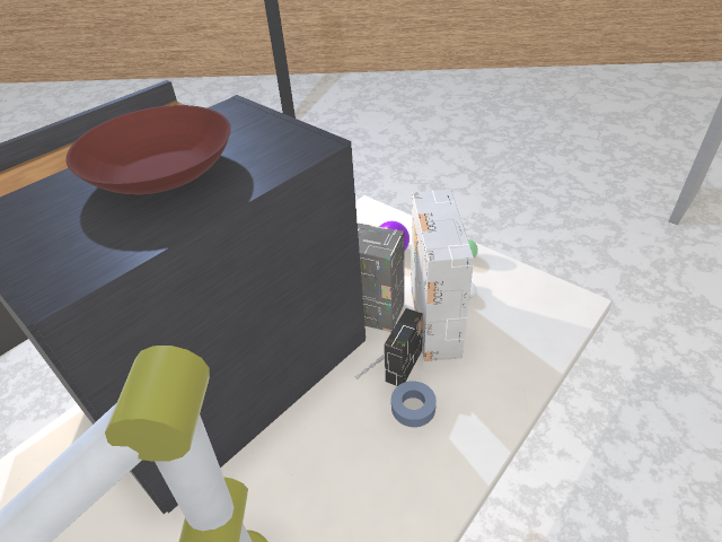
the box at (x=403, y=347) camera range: 70.4 cm.
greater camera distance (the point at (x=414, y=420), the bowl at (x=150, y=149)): The point at (x=414, y=420).
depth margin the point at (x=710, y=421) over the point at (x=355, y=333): 69.0 cm.
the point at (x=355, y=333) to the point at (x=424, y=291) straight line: 14.1 cm.
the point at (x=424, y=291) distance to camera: 71.7 cm.
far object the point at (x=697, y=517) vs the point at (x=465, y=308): The point at (x=697, y=517).
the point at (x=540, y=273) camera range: 92.1 cm.
